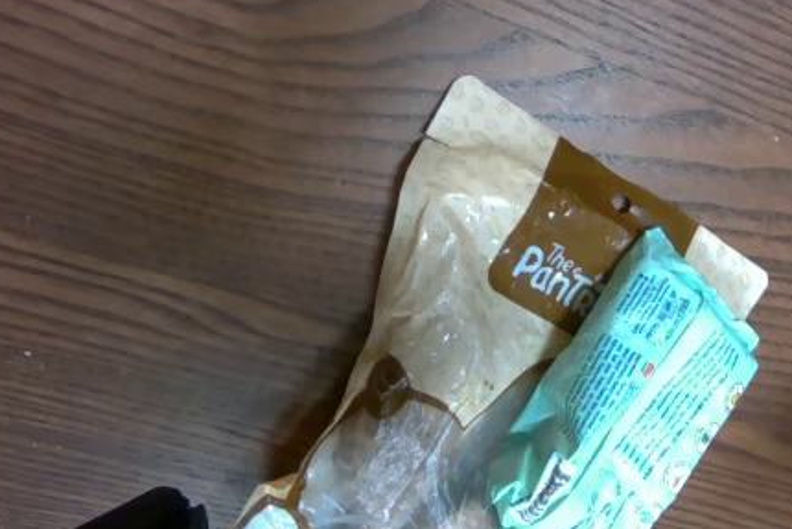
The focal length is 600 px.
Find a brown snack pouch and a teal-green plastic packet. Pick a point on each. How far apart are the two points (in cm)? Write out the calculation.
Brown snack pouch: pixel (520, 218), depth ≈ 21.4 cm
Teal-green plastic packet: pixel (641, 386), depth ≈ 21.4 cm
Difference in the image plane ≈ 7.4 cm
Depth difference = 21.4 − 21.4 = 0.0 cm
Total distance = √(difference in the image plane² + depth difference²) = √(7.4² + 0.0²) = 7.4 cm
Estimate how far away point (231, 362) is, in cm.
22.8
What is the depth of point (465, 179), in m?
0.215
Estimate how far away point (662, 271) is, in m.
0.216
